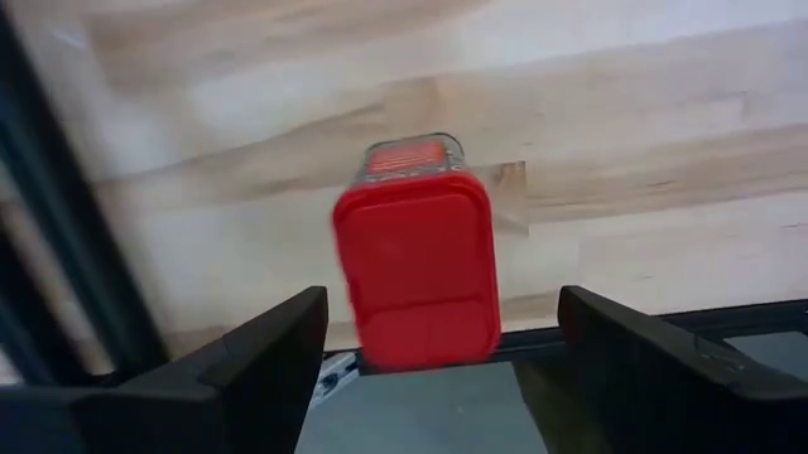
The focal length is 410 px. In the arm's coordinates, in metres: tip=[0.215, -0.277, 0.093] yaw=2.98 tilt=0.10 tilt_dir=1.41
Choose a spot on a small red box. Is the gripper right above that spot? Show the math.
Small red box: pixel (413, 232)
Where the gripper would land: (440, 265)
Gap right in the picture ≈ -0.008 m
Gap up in the picture ≈ 0.010 m
Picture right, in the arm's axes = (cos(yaw), sin(yaw)) = (cos(2.98), sin(2.98)) = (-0.987, 0.161)
Picture up, in the arm's axes = (-sin(yaw), cos(yaw)) = (-0.161, -0.987)
Move = gap right * picture right + gap up * picture up = -0.008 * (-0.987, 0.161) + 0.010 * (-0.161, -0.987) = (0.006, -0.011) m
Goal = tip + move = (0.215, -0.277) + (0.006, -0.011) = (0.221, -0.288) m
Length of the move = sqrt(0.006^2 + (-0.011)^2) = 0.013 m
Lined up (within 0.02 m)? 0.013 < 0.02, so yes
